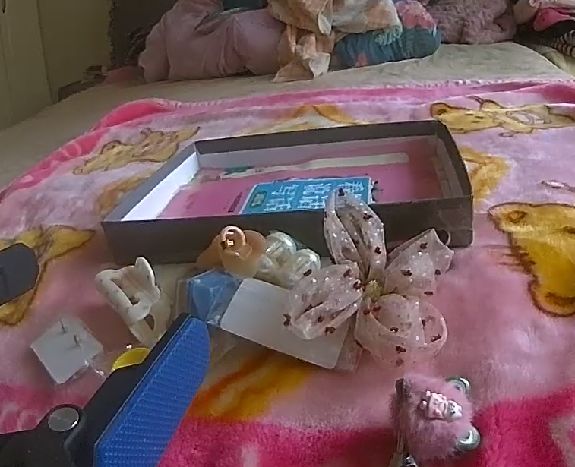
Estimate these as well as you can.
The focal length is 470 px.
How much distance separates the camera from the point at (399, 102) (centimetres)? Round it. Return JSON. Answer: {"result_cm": 77}
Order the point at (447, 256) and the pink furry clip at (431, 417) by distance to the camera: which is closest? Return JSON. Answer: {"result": "pink furry clip at (431, 417)"}
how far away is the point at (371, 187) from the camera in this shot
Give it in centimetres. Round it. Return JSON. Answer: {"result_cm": 44}
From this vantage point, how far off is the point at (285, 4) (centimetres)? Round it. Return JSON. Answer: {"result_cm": 134}
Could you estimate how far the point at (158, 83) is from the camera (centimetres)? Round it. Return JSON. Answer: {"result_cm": 170}
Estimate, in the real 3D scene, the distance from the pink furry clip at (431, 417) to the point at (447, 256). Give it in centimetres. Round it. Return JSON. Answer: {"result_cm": 13}
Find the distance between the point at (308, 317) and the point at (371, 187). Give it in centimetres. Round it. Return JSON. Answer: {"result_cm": 24}
